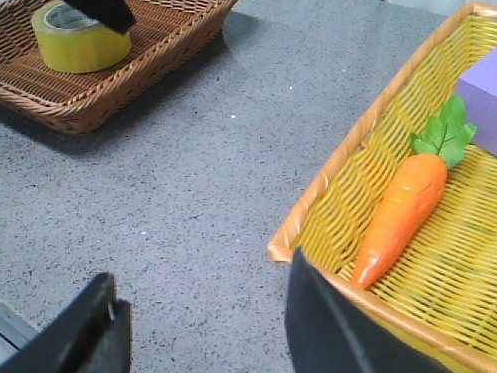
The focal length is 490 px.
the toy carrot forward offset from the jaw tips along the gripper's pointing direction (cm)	25
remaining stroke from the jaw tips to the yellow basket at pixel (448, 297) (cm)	20
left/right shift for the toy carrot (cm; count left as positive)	-16
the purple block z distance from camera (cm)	42
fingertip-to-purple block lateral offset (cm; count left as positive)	-24
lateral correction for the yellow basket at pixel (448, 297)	right
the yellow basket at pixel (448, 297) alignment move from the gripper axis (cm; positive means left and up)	(-17, -14)
